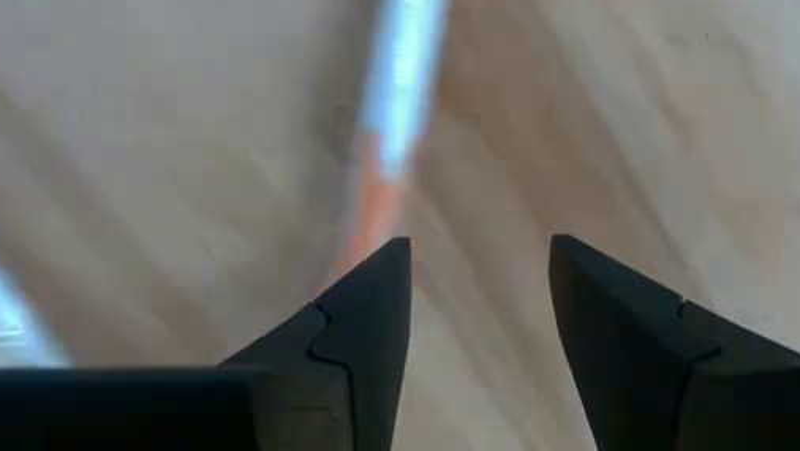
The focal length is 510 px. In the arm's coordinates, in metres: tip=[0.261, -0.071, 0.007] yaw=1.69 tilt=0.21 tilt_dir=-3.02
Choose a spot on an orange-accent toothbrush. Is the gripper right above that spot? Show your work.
Orange-accent toothbrush: at (397, 87)
Going straight down, the gripper lands at: (481, 225)
Error right in the image ≈ -0.022 m
Error up in the image ≈ 0.035 m
Image right, in the arm's axes = (cos(yaw), sin(yaw)) = (cos(1.69), sin(1.69)) = (-0.119, 0.993)
Image up, in the arm's axes = (-sin(yaw), cos(yaw)) = (-0.993, -0.119)
Move = error right × image right + error up × image up = -0.022 × (-0.119, 0.993) + 0.035 × (-0.993, -0.119) = (-0.032, -0.026) m
Target = tip + move = (0.261, -0.071) + (-0.032, -0.026) = (0.229, -0.097) m
Length of the move = √((-0.032)² + (-0.026)²) = 0.041 m
Lined up (within 0.02 m)? 0.041 ≥ 0.02, so no
